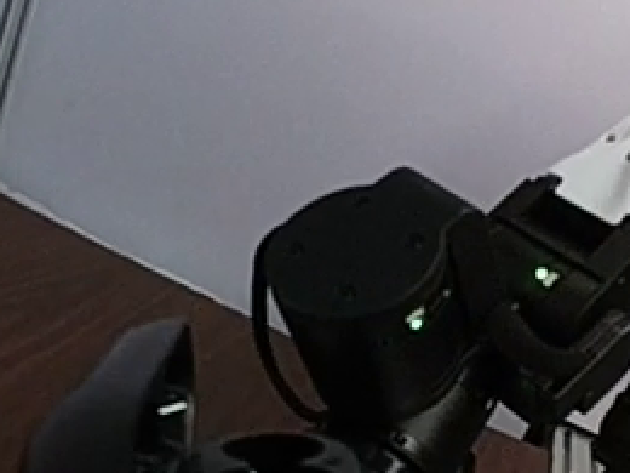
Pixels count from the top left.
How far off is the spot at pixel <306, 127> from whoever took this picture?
~817 millimeters

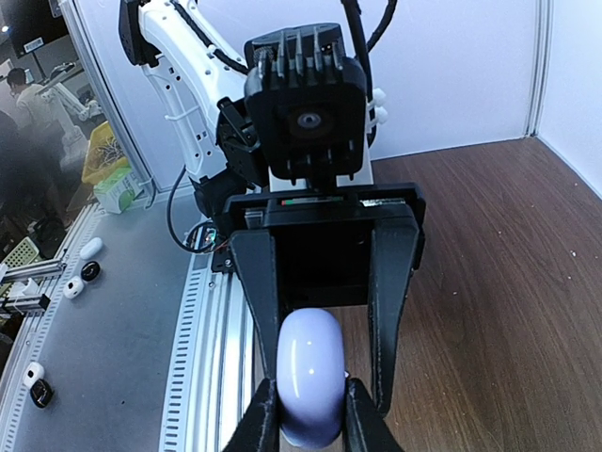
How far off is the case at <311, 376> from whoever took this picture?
~80 millimeters

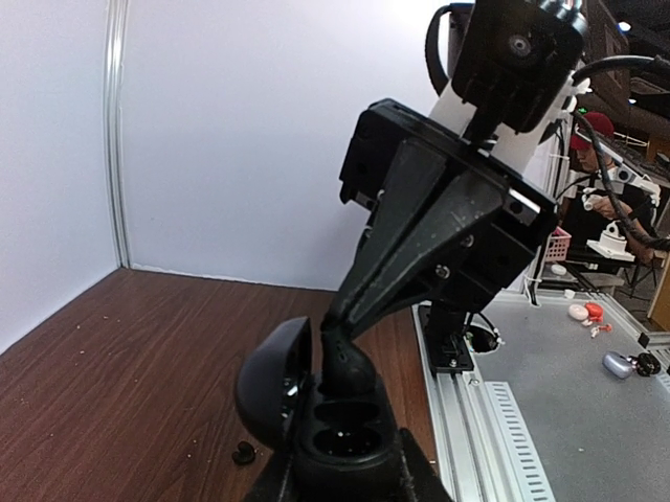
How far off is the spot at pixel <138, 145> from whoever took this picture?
~711 millimeters

